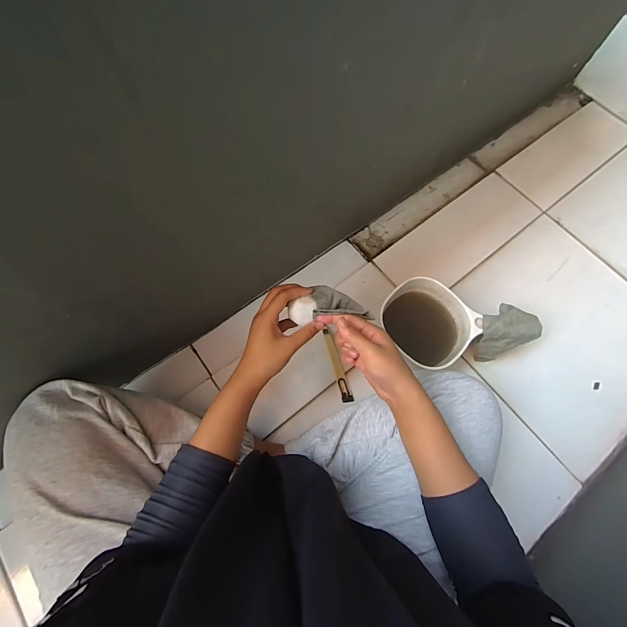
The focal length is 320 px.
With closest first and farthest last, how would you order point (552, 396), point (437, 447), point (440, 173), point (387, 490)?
1. point (437, 447)
2. point (387, 490)
3. point (552, 396)
4. point (440, 173)

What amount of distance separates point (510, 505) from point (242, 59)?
78.2cm

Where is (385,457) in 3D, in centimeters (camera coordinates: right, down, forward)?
(9.3, 18.8, 42.2)

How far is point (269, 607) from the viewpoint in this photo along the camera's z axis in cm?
24.2

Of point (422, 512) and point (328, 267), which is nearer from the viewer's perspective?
point (422, 512)

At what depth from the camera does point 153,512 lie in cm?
32.3

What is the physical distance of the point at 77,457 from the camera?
1.301 ft

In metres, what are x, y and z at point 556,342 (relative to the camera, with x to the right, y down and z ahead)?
(0.470, 0.055, 0.628)

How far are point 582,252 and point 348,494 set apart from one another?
0.703m

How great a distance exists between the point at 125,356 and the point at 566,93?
1249mm

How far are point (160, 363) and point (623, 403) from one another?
2.826ft

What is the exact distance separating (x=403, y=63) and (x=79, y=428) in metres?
0.631

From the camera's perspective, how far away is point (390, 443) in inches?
16.68

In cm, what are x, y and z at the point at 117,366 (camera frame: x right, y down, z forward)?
(-33.5, 9.1, 55.4)

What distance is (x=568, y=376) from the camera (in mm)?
618

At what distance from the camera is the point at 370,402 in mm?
467

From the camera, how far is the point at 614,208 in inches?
29.11

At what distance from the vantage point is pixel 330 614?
1.101 ft

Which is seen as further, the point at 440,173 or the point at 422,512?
the point at 440,173

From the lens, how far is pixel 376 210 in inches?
27.77

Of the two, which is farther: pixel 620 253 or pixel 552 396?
pixel 620 253

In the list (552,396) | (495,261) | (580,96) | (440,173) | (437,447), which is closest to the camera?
(437,447)

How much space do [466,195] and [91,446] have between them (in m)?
0.847
